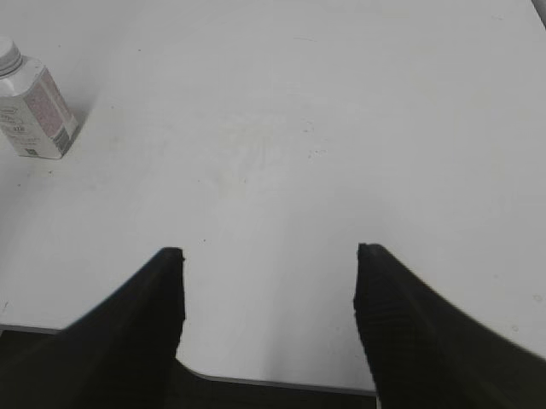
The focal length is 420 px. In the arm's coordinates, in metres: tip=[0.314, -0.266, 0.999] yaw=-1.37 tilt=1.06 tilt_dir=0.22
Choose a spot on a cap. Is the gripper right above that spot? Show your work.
Cap: pixel (8, 56)
Where the gripper would land: (276, 406)
Error right in the image ≈ -0.224 m
Error up in the image ≈ 0.258 m
Image right, in the arm's axes = (cos(yaw), sin(yaw)) = (cos(-1.37), sin(-1.37)) = (0.199, -0.980)
Image up, in the arm's axes = (-sin(yaw), cos(yaw)) = (0.980, 0.199)
Move = error right × image right + error up × image up = -0.224 × (0.199, -0.980) + 0.258 × (0.980, 0.199) = (0.208, 0.271) m
New position = tip + move = (0.314, -0.266) + (0.208, 0.271) = (0.522, 0.005) m
Distance to move = √(0.208² + 0.271²) = 0.342 m
Lined up (within 0.02 m)? 0.342 ≥ 0.02, so no
